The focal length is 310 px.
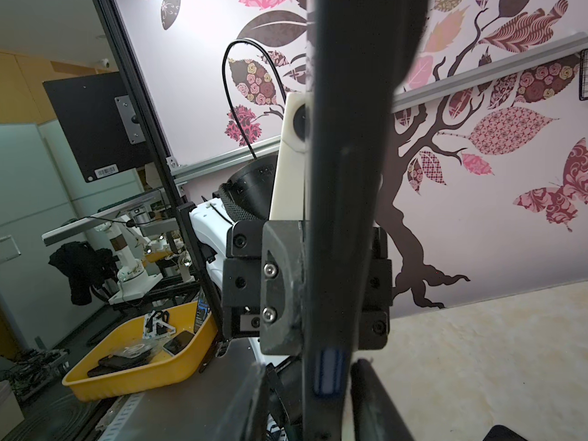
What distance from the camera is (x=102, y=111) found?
766mm

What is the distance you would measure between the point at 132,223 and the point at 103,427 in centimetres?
47.7

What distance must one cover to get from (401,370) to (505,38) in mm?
633

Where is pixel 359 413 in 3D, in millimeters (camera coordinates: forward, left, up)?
(92, -19, -52)

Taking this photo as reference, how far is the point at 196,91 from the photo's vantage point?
68.3cm

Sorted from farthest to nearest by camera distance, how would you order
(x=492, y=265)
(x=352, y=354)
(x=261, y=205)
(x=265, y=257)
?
(x=492, y=265)
(x=261, y=205)
(x=265, y=257)
(x=352, y=354)

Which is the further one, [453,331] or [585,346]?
[453,331]

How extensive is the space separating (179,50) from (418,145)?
555 mm

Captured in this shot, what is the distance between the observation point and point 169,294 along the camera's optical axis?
1227mm

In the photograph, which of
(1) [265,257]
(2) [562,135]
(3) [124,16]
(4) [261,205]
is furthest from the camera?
(3) [124,16]

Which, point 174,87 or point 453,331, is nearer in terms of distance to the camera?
point 453,331

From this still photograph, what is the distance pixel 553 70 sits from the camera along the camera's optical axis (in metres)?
0.57

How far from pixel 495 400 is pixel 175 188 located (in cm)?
71.8

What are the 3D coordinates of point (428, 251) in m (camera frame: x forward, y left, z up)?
(0.721, -0.321, -0.067)

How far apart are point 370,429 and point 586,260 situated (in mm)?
883

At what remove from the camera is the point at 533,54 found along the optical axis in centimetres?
54.6

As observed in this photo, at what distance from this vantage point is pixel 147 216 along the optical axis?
3.089ft

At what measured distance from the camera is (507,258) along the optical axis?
27.40 inches

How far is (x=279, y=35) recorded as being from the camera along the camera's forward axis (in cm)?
62.7

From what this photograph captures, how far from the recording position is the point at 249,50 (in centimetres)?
64.3

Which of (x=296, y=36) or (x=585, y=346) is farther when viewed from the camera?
(x=296, y=36)

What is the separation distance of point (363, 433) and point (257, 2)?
720 mm

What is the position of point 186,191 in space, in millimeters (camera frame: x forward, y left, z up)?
(750, 257, 69)
